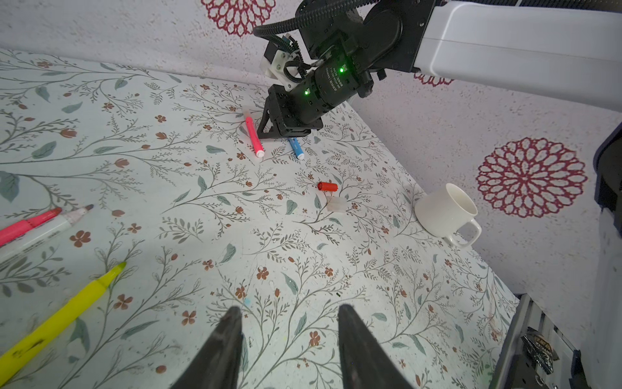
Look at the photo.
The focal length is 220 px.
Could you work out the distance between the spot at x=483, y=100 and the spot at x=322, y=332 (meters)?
0.634 meters
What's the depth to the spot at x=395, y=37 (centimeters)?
21.8 centimeters
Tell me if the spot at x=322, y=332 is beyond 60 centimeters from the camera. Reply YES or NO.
NO
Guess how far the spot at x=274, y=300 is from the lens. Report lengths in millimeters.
272 millimeters
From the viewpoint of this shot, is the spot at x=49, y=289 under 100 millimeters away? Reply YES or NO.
NO
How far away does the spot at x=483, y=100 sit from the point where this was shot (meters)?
0.536 meters
